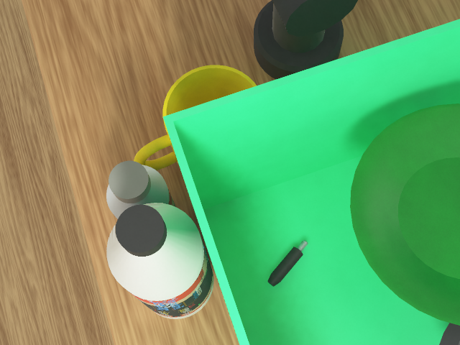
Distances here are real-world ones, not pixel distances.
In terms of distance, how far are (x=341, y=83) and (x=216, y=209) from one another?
8.43 inches

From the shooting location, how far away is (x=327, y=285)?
23.81 inches

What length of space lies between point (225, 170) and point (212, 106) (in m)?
0.127

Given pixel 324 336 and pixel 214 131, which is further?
pixel 324 336

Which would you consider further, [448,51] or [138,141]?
[138,141]

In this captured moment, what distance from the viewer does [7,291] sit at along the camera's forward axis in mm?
1271

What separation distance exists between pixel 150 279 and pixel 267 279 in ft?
0.587

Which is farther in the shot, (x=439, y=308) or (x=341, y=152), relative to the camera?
(x=341, y=152)

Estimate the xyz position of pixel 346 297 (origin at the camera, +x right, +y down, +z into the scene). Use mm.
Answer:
(102, 109, 601)

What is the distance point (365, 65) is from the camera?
44.3cm

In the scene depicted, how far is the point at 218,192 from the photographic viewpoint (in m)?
0.595

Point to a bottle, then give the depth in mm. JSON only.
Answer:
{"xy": [161, 259], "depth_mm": 442}

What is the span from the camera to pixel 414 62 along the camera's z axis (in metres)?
0.467

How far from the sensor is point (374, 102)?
1.689 feet

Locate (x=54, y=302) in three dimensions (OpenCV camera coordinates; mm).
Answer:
(-321, 238, 1262)

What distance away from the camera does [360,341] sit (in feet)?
1.934

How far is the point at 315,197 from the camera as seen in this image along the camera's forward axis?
2.067 feet
